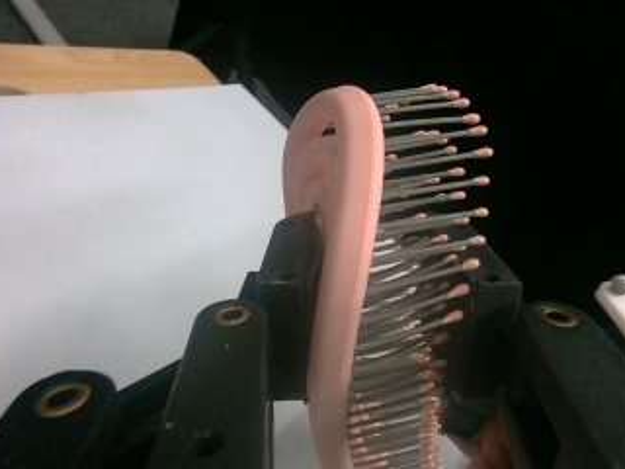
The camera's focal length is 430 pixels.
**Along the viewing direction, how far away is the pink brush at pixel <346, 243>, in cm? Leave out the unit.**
7.2

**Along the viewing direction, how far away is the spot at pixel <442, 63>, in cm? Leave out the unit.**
101.5

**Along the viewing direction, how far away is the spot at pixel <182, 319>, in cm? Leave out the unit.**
29.1

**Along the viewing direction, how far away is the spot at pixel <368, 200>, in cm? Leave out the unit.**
7.2

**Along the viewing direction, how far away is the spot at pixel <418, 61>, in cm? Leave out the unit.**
105.4

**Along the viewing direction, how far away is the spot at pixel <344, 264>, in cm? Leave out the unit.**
7.2

